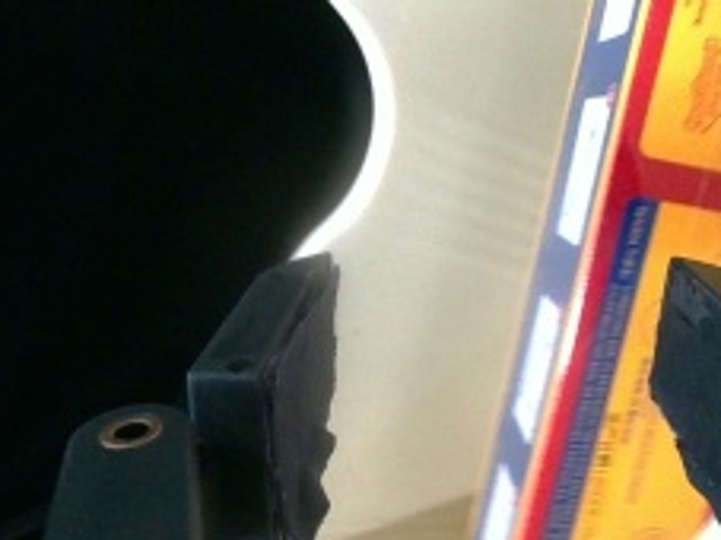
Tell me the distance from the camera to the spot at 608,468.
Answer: 17.1 cm
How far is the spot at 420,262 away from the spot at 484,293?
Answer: 3.2 cm
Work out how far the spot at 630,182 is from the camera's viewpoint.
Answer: 15.6 cm
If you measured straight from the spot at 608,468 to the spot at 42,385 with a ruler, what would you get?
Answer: 71.7 cm
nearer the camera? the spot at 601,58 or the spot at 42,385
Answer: the spot at 601,58
